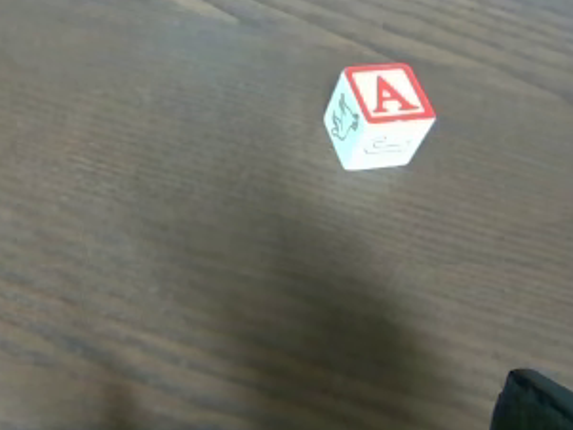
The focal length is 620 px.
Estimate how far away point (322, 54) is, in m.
0.29
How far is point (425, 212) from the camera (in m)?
0.25
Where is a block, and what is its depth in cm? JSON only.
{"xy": [379, 117], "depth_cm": 23.1}
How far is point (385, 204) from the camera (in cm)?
24.6
